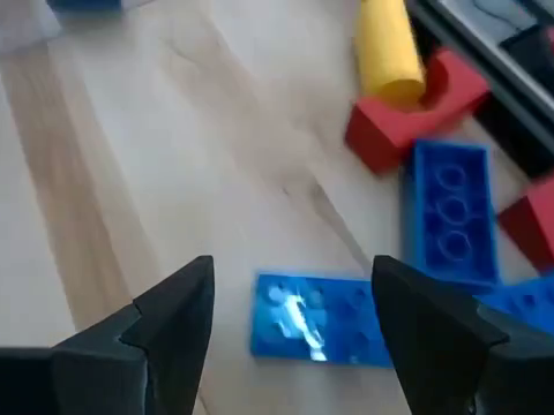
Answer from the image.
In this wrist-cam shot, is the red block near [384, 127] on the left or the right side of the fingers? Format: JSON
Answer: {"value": "right"}
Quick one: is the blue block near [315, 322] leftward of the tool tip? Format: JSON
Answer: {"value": false}
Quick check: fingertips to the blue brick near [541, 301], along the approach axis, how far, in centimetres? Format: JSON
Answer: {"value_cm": 2.5}
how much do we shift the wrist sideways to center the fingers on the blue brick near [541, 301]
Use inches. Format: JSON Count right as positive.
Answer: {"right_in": 3.9}
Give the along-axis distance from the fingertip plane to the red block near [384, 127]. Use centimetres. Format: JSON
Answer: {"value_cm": 7.1}
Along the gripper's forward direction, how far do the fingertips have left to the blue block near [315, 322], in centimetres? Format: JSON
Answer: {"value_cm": 2.2}
